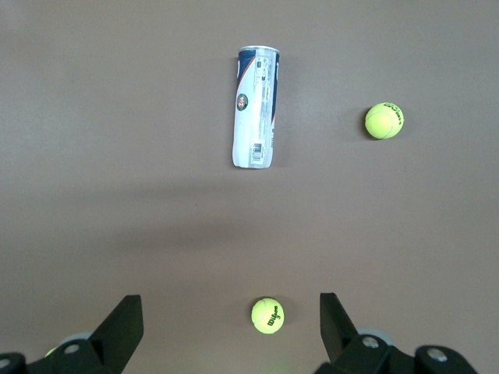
From the camera's view, which of the two is not the rightmost: the can at column 259, row 60 or the tennis ball at column 385, row 116? The can
Spin the picture a full turn in its own plane. Which side of the can at column 259, row 60 is the tennis ball at column 385, row 116 on then, right or left? Right
